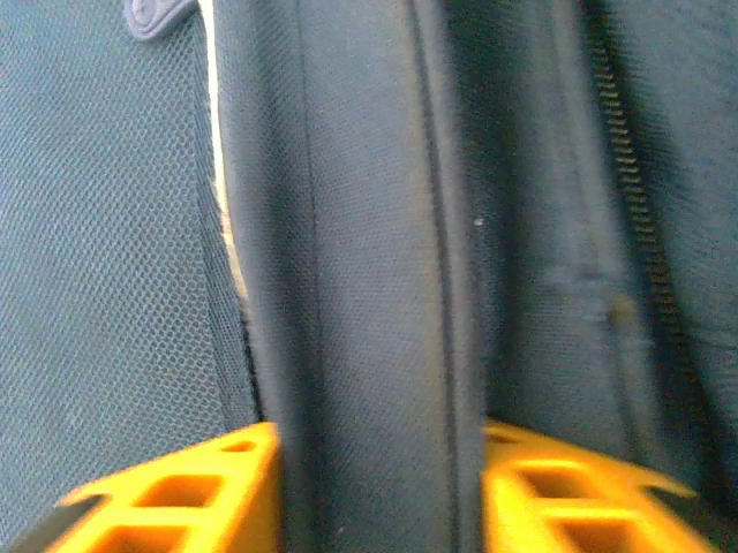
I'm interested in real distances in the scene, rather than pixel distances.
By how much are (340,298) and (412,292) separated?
0.048 feet

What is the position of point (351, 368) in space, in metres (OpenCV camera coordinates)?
(-0.002, 0.016, 0.078)

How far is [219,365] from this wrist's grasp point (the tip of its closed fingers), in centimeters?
3.7

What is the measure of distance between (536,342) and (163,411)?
0.284 ft

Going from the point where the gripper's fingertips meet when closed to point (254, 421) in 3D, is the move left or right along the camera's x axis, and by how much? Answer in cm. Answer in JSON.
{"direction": "left", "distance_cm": 2.5}

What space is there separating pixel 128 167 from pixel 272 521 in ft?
0.287

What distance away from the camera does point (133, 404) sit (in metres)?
0.110

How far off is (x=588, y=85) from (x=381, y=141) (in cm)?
3.6

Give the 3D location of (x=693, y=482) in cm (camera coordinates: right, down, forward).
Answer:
(5.3, 3.4, 7.2)

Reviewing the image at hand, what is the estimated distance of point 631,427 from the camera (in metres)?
0.072

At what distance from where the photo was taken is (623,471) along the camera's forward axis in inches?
2.57

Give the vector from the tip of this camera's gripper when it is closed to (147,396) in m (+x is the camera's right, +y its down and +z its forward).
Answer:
(-0.054, -0.004, 0.015)

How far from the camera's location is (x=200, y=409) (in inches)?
4.12

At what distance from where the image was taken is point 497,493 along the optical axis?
0.062 metres

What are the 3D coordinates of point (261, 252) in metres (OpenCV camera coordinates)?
(-0.018, -0.004, 0.080)

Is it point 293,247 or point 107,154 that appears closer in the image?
point 293,247

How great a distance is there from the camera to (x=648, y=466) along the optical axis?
0.236 ft

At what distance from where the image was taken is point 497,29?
7.7 cm

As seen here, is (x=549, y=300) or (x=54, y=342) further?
(x=54, y=342)

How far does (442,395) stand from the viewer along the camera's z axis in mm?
69

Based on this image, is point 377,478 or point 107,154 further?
point 107,154

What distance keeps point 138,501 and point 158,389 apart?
0.155 ft

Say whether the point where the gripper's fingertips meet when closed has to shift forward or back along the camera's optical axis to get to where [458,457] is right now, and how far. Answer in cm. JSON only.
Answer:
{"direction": "back", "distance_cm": 2.5}

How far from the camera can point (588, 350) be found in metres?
0.075
